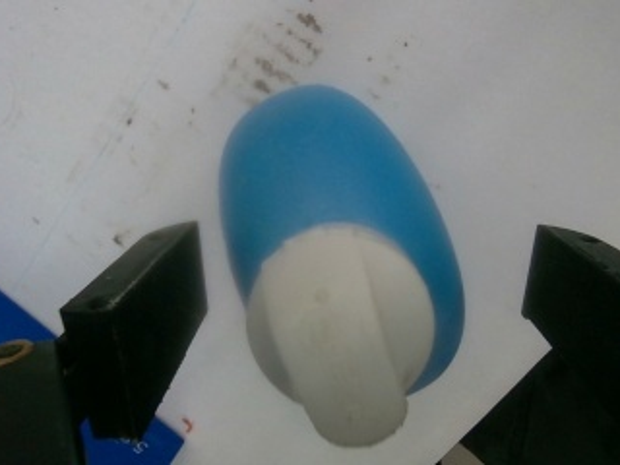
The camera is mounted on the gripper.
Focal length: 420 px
Please work out how wide the white cap located at (340,291) is. 1.2 inches
